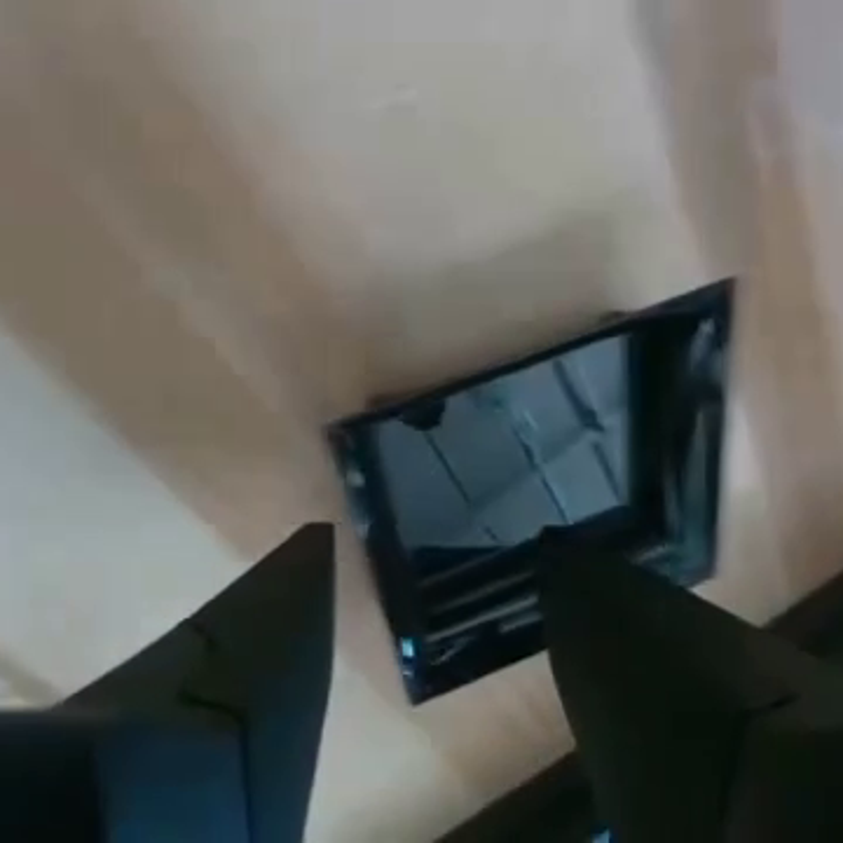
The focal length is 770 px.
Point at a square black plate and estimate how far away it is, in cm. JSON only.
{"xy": [542, 481], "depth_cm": 13.5}
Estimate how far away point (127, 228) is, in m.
0.096
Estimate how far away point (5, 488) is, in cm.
11.0
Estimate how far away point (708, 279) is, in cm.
12.6
